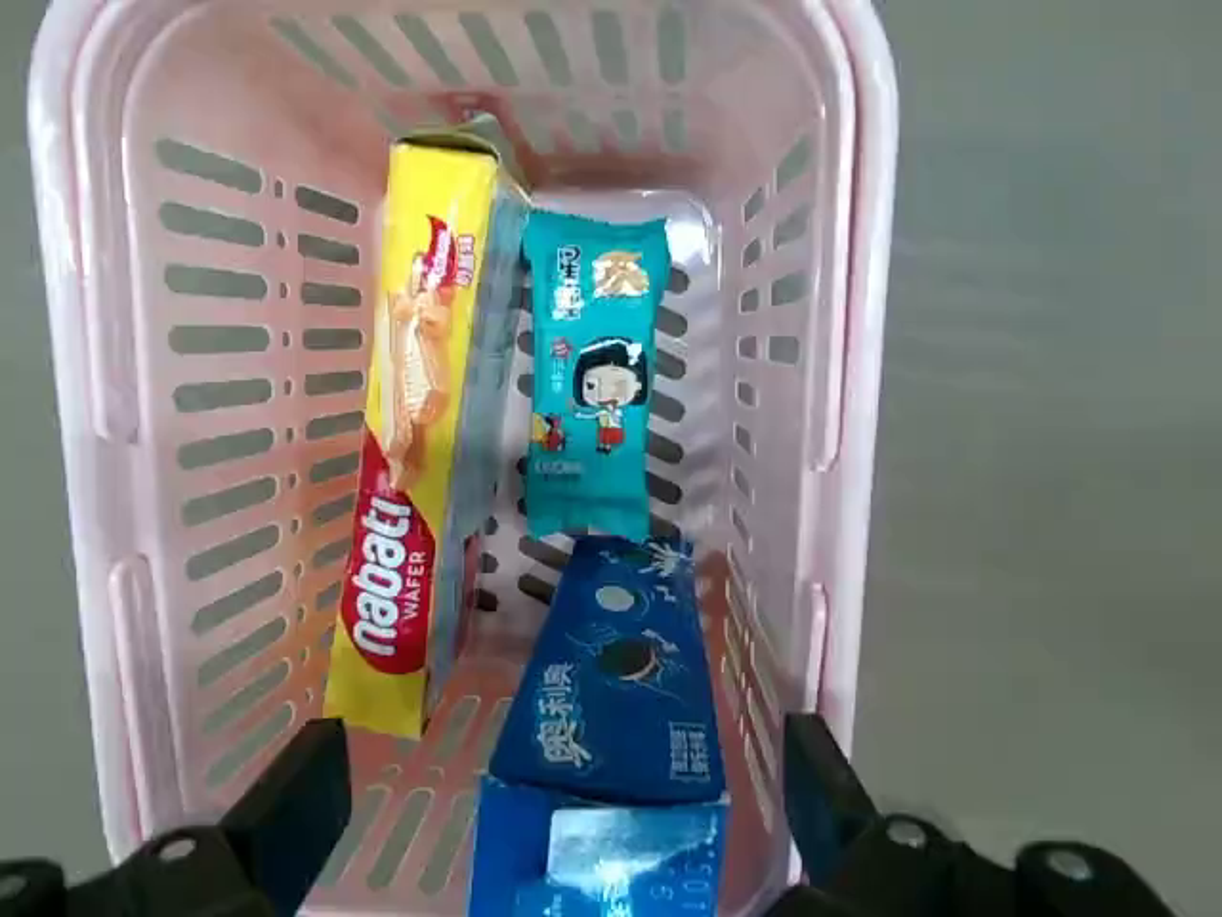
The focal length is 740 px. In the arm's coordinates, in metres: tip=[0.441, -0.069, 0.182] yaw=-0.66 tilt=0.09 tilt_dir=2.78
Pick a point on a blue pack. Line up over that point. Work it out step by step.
Blue pack: at (604, 801)
Where the gripper would land: (626, 541)
Error right in the image ≈ 0.006 m (as if seen from straight overhead; perspective puts the point's pixel left of the landing spot)
Error up in the image ≈ -0.019 m
Image right, in the arm's axes = (cos(yaw), sin(yaw)) = (cos(-0.66), sin(-0.66)) = (0.790, -0.613)
Image up, in the arm's axes = (-sin(yaw), cos(yaw)) = (0.613, 0.790)
Move = error right * image right + error up * image up = 0.006 * (0.790, -0.613) + (-0.019) * (0.613, 0.790) = (-0.007, -0.019) m
Target = tip + move = (0.441, -0.069) + (-0.007, -0.019) = (0.434, -0.088) m
Length of the move = sqrt((-0.007)^2 + (-0.019)^2) = 0.02025 m
Lined up already (within 0.02 m)? 0.02025 >= 0.02, so no
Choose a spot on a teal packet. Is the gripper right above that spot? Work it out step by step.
Teal packet: at (600, 272)
Where the gripper would land: (626, 541)
Error right in the image ≈ -0.009 m
Error up in the image ≈ 0.107 m
Image right, in the arm's axes = (cos(yaw), sin(yaw)) = (cos(-0.66), sin(-0.66)) = (0.790, -0.613)
Image up, in the arm's axes = (-sin(yaw), cos(yaw)) = (0.613, 0.790)
Move = error right * image right + error up * image up = -0.009 * (0.790, -0.613) + 0.107 * (0.613, 0.790) = (0.058, 0.090) m
Target = tip + move = (0.441, -0.069) + (0.058, 0.090) = (0.499, 0.021) m
Length of the move = sqrt(0.058^2 + 0.090^2) = 0.107 m
Lined up (within 0.02 m)? 0.107 >= 0.02, so no
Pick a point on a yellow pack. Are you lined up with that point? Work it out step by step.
Yellow pack: at (455, 209)
Where the gripper would land: (626, 541)
Error right in the image ≈ -0.046 m
Error up in the image ≈ 0.121 m
Image right, in the arm's axes = (cos(yaw), sin(yaw)) = (cos(-0.66), sin(-0.66)) = (0.790, -0.613)
Image up, in the arm's axes = (-sin(yaw), cos(yaw)) = (0.613, 0.790)
Move = error right * image right + error up * image up = -0.046 * (0.790, -0.613) + 0.121 * (0.613, 0.790) = (0.038, 0.124) m
Target = tip + move = (0.441, -0.069) + (0.038, 0.124) = (0.479, 0.055) m
Length of the move = sqrt(0.038^2 + 0.124^2) = 0.130 m
Lined up (within 0.02 m)? 0.130 >= 0.02, so no
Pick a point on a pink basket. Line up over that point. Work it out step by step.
Pink basket: at (210, 134)
Where the gripper would land: (626, 541)
Error right in the image ≈ -0.113 m
Error up in the image ≈ 0.140 m
Image right, in the arm's axes = (cos(yaw), sin(yaw)) = (cos(-0.66), sin(-0.66)) = (0.790, -0.613)
Image up, in the arm's axes = (-sin(yaw), cos(yaw)) = (0.613, 0.790)
Move = error right * image right + error up * image up = -0.113 * (0.790, -0.613) + 0.140 * (0.613, 0.790) = (-0.003, 0.180) m
Target = tip + move = (0.441, -0.069) + (-0.003, 0.180) = (0.438, 0.111) m
Length of the move = sqrt((-0.003)^2 + 0.180^2) = 0.180 m
Lined up already (within 0.02 m)? 0.180 >= 0.02, so no
